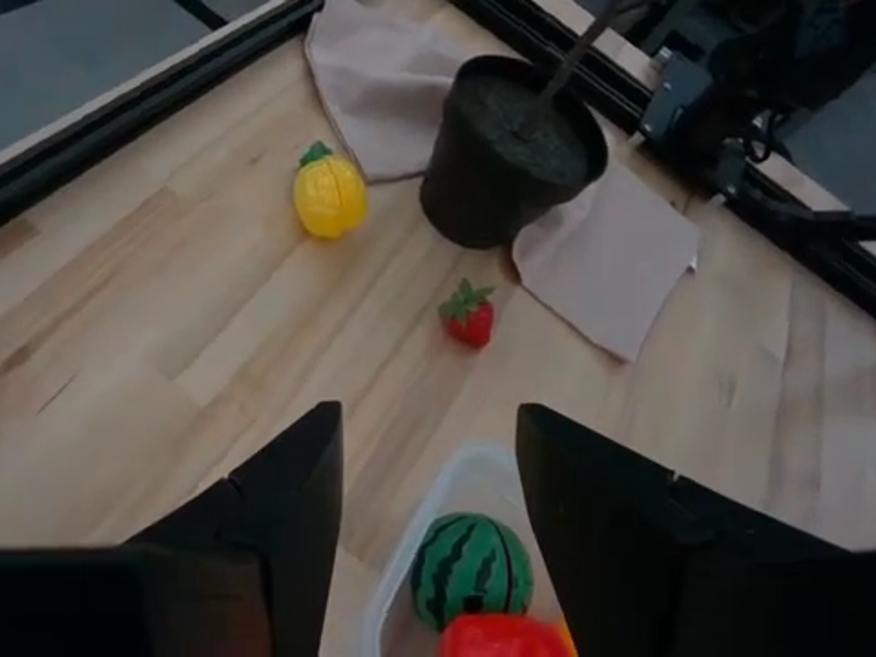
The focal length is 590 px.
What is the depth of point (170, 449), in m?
0.31
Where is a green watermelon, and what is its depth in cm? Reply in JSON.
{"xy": [473, 566], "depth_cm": 27.2}
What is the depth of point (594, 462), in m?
0.08
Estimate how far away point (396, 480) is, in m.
0.34
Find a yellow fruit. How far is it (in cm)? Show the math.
Position in the image: (327, 185)
Opposite edges: (330, 152), (330, 238)
Span in the image = 238 - 152 = 86 px
Physical span ≈ 5.8 cm
Depth = focal length × physical span / span in the image = 590 × 5.8 / 86 = 39.8 cm
